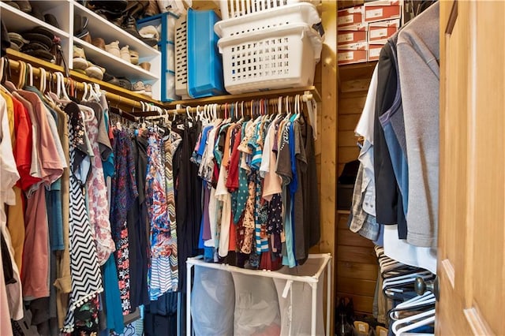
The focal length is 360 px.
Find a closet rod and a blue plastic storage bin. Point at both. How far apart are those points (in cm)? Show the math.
Closet rod: at (245, 105), depth ≈ 234.2 cm
Blue plastic storage bin: at (203, 55), depth ≈ 240.3 cm
Offset in the image plane ≈ 44.6 cm
Depth offset = 240.3 − 234.2 = 6.1 cm
Distance = √(offset in the image plane² + depth offset²) = √(44.6² + 6.1²) = 45.0 cm
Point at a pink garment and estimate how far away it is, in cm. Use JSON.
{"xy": [99, 199], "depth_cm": 178.4}
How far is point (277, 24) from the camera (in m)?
2.12
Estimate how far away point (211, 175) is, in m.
2.16
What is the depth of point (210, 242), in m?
2.20
